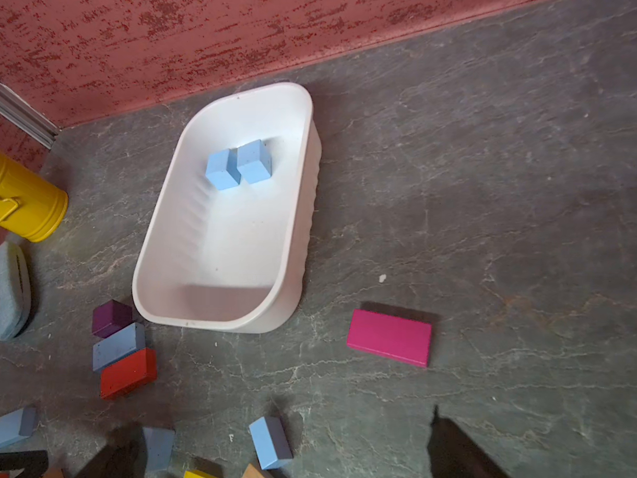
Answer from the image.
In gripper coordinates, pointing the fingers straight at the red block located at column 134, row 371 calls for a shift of 15.3 cm to the left and 17.9 cm down.
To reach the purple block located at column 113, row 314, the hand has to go left.
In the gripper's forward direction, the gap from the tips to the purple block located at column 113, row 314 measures 24.9 cm.
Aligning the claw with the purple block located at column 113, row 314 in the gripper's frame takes 18.8 cm to the left and 14.8 cm down.
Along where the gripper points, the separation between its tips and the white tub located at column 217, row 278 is 26.0 cm.
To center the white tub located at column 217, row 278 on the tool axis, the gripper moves 7.2 cm to the left and 11.1 cm down.
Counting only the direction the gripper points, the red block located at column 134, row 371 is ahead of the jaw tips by 20.2 cm.
